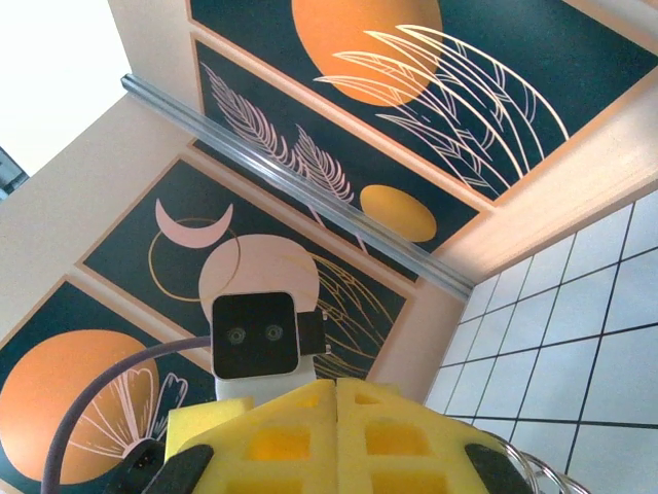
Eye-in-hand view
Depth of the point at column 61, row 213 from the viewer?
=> 82.9 centimetres
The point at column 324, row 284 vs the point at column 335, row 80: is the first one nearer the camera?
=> No
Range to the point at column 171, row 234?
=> 86.3 centimetres
